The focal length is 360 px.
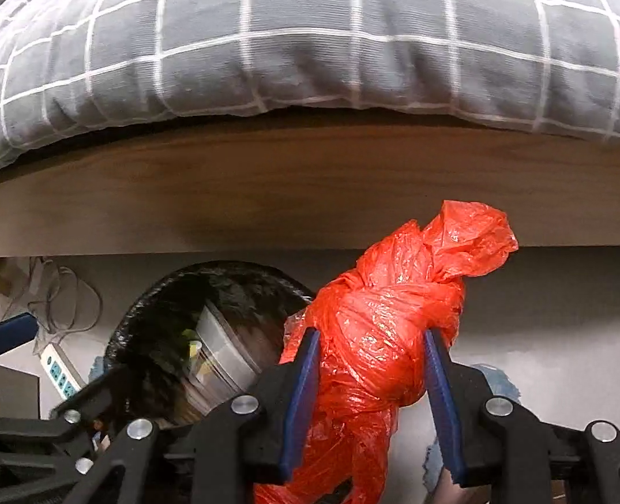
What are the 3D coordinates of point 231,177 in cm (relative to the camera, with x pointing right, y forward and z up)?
(-5.8, 25.0, 5.3)

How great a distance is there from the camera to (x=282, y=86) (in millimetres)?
152

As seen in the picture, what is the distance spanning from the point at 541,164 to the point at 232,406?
0.787 feet

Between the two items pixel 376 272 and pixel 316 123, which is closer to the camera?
pixel 376 272

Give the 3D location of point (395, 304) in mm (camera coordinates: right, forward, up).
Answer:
(29, 119, -18)

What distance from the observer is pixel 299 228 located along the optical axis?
1.025 ft

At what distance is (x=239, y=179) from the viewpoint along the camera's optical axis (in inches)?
9.92

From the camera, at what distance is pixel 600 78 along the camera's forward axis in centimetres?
11.9

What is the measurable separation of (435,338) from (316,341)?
0.037 m

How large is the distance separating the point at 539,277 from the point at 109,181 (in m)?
0.642

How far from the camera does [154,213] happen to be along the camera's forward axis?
0.300 metres

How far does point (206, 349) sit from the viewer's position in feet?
1.417

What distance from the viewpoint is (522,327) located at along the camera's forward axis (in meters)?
0.505

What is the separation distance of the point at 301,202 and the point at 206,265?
0.140m

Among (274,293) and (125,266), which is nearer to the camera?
(274,293)

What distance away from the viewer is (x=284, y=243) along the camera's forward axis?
0.341 m

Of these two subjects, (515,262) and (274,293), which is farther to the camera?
(515,262)

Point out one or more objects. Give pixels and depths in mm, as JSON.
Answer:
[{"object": "grey checked duvet", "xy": [367, 21], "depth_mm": 131}, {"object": "bin", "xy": [148, 332], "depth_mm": 366}, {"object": "knotted red plastic bag", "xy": [396, 332], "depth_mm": 112}]
